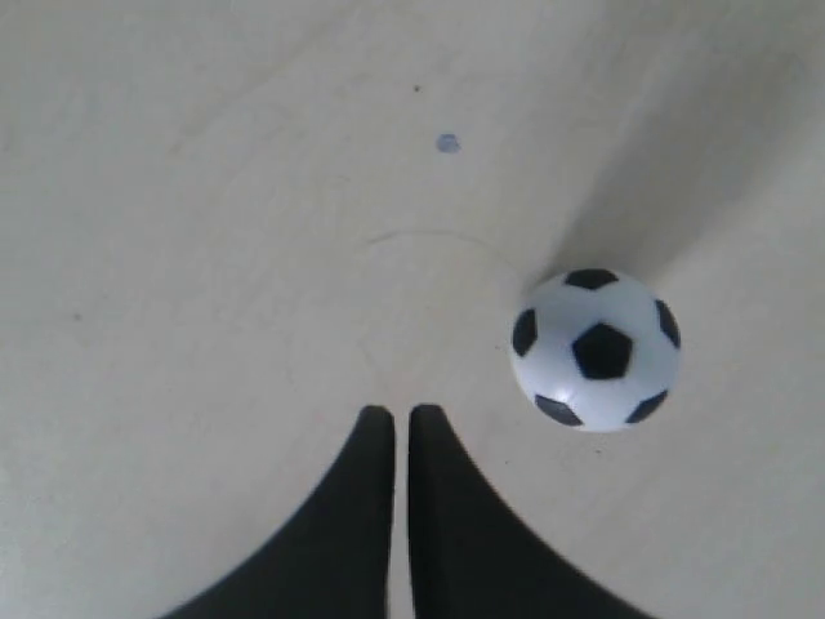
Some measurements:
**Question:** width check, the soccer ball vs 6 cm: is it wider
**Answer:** no

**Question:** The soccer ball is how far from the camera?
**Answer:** 12.4 cm

